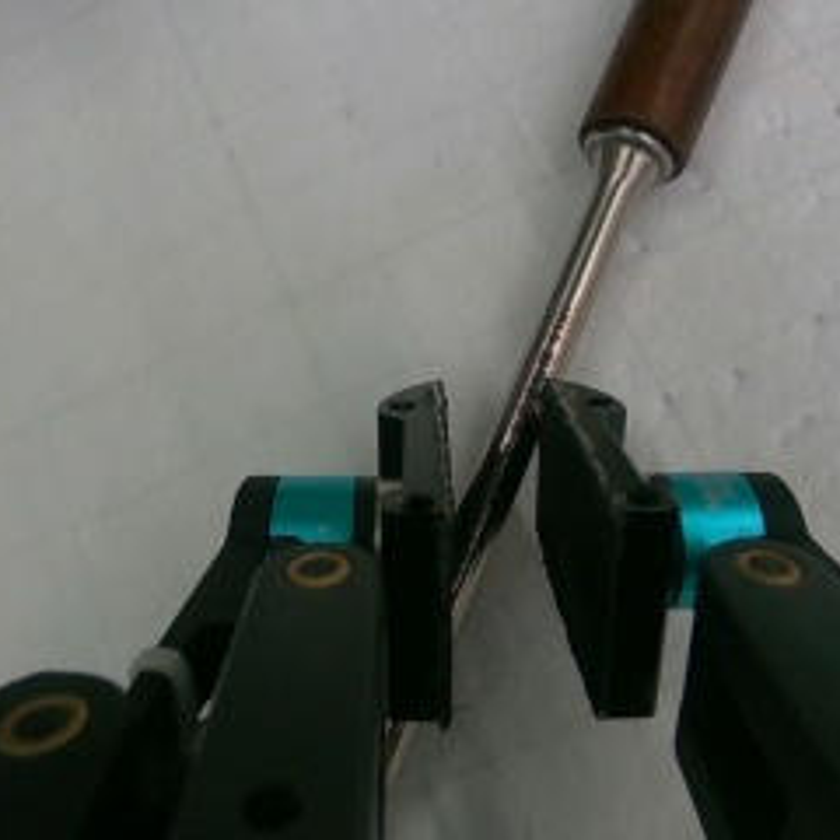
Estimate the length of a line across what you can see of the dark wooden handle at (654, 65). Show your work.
Physical span ≈ 1.7 cm
Endpoints: (612, 49), (716, 90)
Span in pixels = sqrt((716 - 612)^2 + (90 - 49)^2) = 112 px
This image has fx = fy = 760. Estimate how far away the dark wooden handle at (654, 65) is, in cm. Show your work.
Distance from the camera = focal length * physical span / span in pixels = 760 * 1.7 / 112 = 11.5 cm
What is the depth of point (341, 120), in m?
0.137
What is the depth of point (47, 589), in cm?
12.6
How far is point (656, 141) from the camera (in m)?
0.111
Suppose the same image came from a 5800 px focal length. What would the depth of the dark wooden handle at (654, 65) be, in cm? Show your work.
Distance from the camera = focal length * physical span / span in pixels = 5800 * 1.7 / 112 = 88.0 cm
